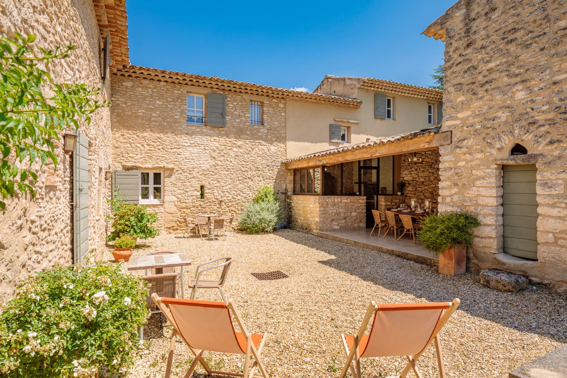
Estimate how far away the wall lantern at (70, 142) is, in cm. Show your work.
Opposite edges: (71, 132), (67, 153)
Real size ≈ 25.3 cm
Size in the image = √((71 − 67)² + (153 − 132)²) = 21 px
Focal length ≈ 300 px
Depth = focal length × real size / size in the image = 300 × 25.3 / 21 = 361.4 cm
